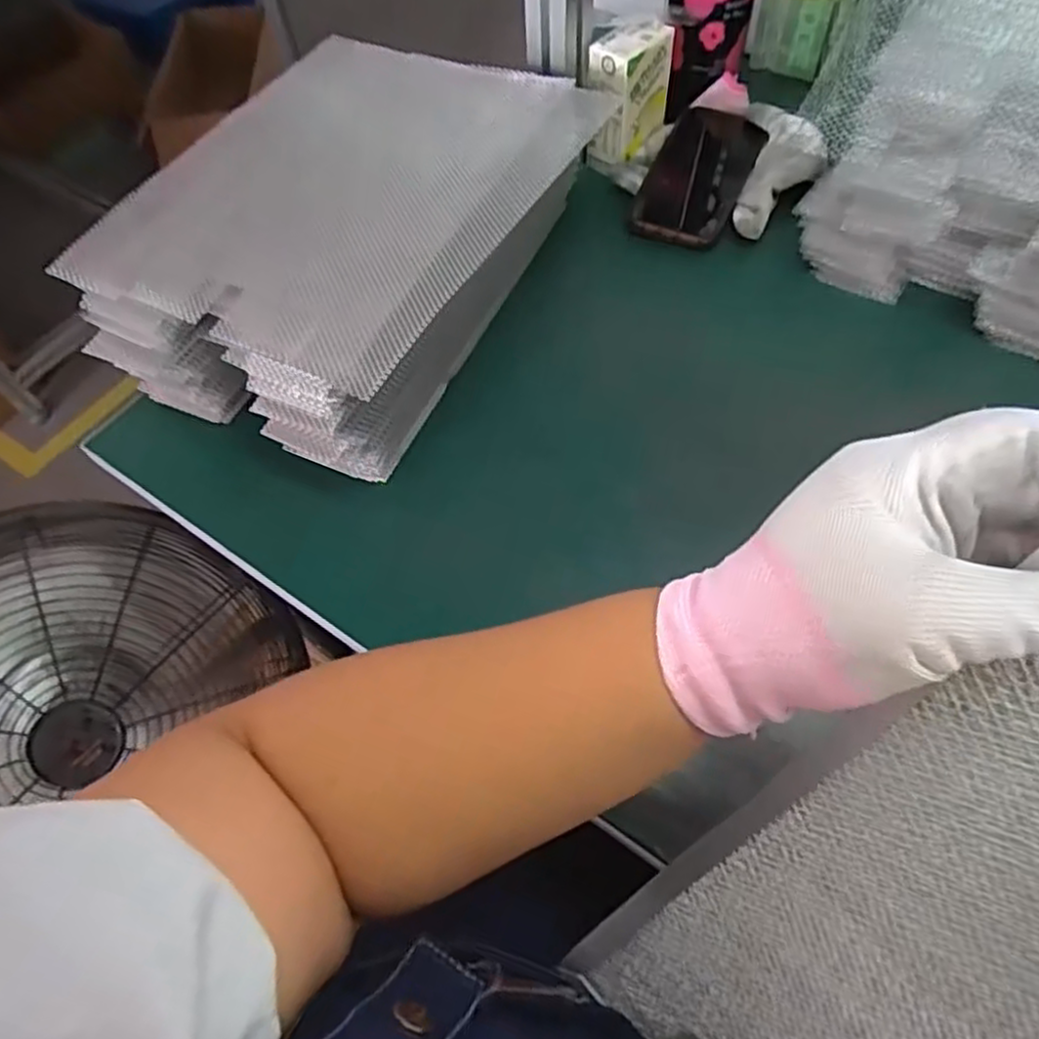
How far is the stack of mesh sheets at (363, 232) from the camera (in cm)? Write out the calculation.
Edge pixels: (430, 55), (193, 417)
True size ≈ 33.9 cm
Size in the image = √((430 − 193)² + (417 − 55)²) = 433 px
Focal length ≈ 720 px
Distance = focal length × true size ÷ size in the image = 720 × 33.9 ÷ 433 = 56.4 cm
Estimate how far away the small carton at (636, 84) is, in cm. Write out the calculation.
Edge pixels: (631, 23), (617, 165)
True size ≈ 12.5 cm
Size in the image = √((631 − 617)² + (165 − 23)²) = 143 px
Distance = focal length × true size ÷ size in the image = 720 × 12.5 ÷ 143 = 62.9 cm
